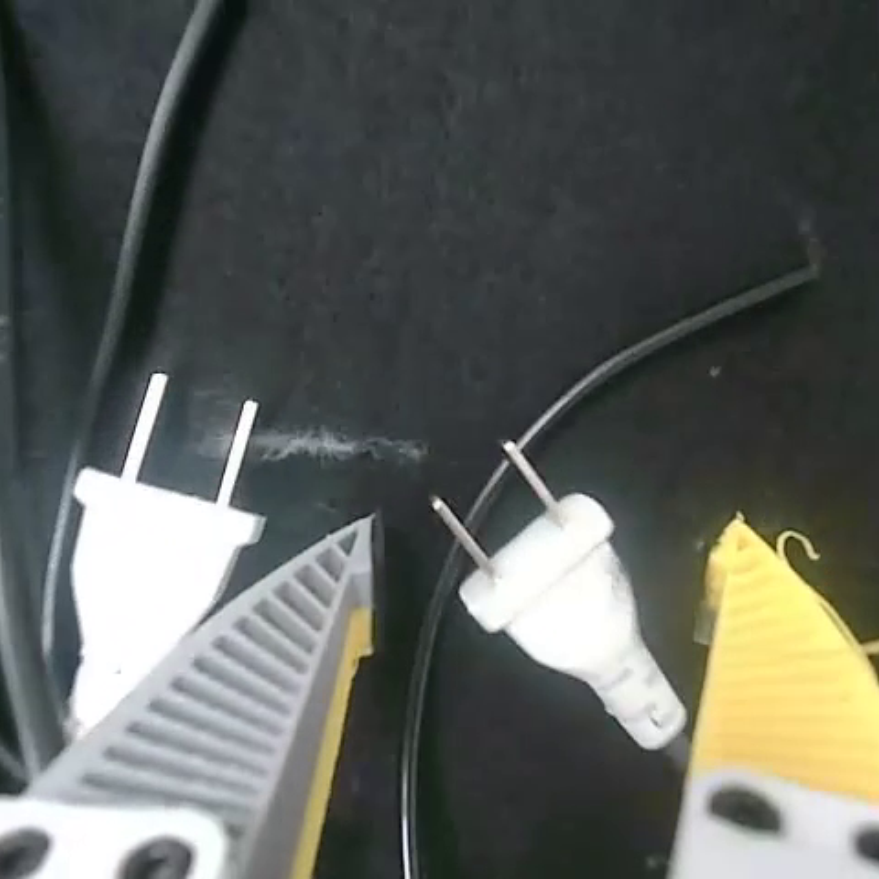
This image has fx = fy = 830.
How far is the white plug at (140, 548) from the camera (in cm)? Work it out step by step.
Physical size ~ 2.1 cm
Opposite edges: (85, 507), (211, 601)
Size in the image = sqrt((211 - 85)**2 + (601 - 507)**2) = 157 px
Distance from the camera = focal length * physical size / size in the image = 830 * 2.1 / 157 = 11.1 cm
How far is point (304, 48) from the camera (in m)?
0.124
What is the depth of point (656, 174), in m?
0.130
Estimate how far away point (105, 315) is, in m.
0.123
